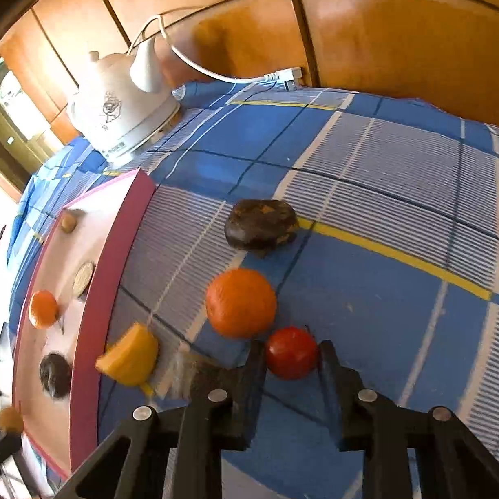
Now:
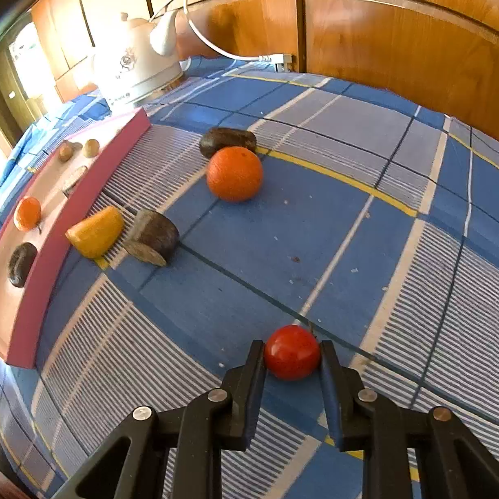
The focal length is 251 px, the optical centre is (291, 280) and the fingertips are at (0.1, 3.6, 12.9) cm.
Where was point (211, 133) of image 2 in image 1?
[237, 218]
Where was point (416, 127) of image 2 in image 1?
[467, 156]
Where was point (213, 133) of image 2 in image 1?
[239, 218]
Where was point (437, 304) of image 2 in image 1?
out of view
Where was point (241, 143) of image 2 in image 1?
[278, 231]
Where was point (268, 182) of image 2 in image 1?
[321, 279]
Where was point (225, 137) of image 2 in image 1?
[257, 227]
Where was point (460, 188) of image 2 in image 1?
out of view
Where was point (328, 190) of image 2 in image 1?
[397, 283]
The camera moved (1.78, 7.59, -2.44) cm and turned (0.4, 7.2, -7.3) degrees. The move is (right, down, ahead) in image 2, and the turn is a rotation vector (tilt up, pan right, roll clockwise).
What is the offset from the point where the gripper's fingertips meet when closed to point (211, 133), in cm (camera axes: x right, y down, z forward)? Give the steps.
Match in image 1: (237, 218)
Lens distortion: too large to triangulate
Depth ~ 17.4 cm
Right of the camera ~ -6.6 cm
Down from the camera ~ -12.2 cm
From the fingertips = (right, down, depth) - fingertips = (-6.6, -12.2, 17.4) - (0.1, 3.6, 12.9) = (-6.7, -15.8, 4.5) cm
Would the fingertips close on that exact spot? no
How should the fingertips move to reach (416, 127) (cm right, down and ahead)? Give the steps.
Match in image 1: (467, 156)
Lens distortion: too large to triangulate
Depth ~ 21.7 cm
Right of the camera ~ 13.9 cm
Down from the camera ~ -17.2 cm
From the fingertips = (right, down, depth) - fingertips = (13.9, -17.2, 21.7) - (0.1, 3.6, 12.9) = (13.8, -20.8, 8.8) cm
Would the fingertips close on that exact spot? no
